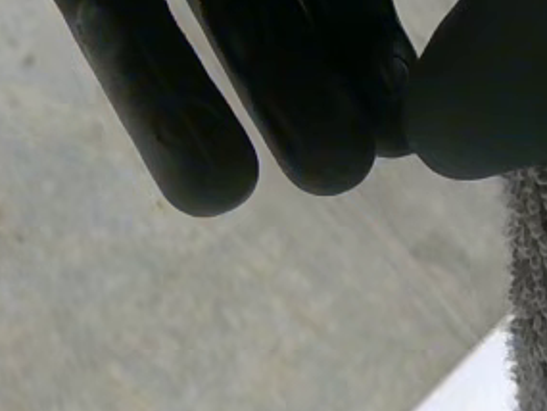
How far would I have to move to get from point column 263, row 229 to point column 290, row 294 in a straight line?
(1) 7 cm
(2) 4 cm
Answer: (1) 7 cm
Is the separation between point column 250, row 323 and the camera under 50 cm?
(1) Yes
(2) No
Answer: (2) No
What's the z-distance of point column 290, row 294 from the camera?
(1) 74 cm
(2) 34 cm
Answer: (1) 74 cm
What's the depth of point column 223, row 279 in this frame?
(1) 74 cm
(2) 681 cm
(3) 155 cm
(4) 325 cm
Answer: (1) 74 cm
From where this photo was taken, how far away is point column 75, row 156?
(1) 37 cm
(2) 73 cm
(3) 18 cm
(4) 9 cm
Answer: (2) 73 cm
